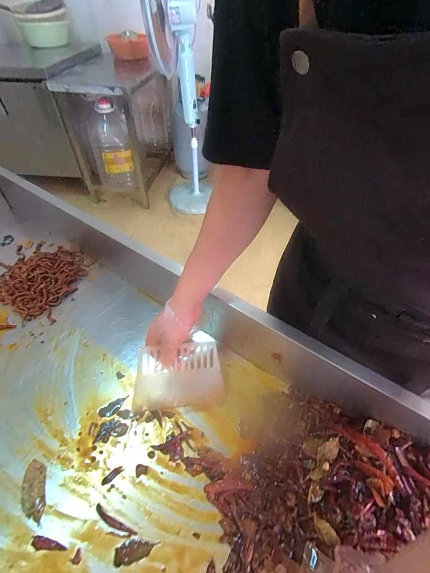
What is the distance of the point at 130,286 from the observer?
0.68 m

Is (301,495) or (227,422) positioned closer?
(301,495)

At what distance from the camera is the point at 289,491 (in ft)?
1.34

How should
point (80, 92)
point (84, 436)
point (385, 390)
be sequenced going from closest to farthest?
point (385, 390)
point (84, 436)
point (80, 92)

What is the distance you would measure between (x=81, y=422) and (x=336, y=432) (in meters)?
0.43

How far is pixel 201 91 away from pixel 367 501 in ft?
5.83

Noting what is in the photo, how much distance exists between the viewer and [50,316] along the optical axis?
2.062ft

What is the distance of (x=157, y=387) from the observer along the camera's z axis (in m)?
0.48

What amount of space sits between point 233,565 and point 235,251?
430mm

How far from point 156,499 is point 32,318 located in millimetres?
451

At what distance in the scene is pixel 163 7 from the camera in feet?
3.46

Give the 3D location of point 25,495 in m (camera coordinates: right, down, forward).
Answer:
(-0.283, 0.314, 0.419)

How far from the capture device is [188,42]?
1.16 metres

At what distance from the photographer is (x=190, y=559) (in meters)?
0.38

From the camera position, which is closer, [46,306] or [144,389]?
[144,389]

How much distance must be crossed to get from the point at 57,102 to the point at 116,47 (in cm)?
45.7

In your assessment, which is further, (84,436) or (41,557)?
(84,436)

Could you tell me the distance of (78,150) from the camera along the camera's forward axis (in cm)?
138.3

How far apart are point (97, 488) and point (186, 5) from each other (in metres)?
1.50

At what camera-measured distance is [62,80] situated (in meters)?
1.20

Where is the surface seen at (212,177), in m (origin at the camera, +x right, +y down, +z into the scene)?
(-0.016, -0.715, 1.824)

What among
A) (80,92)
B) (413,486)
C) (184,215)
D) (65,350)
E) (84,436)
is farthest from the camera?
(184,215)

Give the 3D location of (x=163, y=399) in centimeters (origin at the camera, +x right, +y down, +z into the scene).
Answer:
(-8.9, 19.7, 48.6)
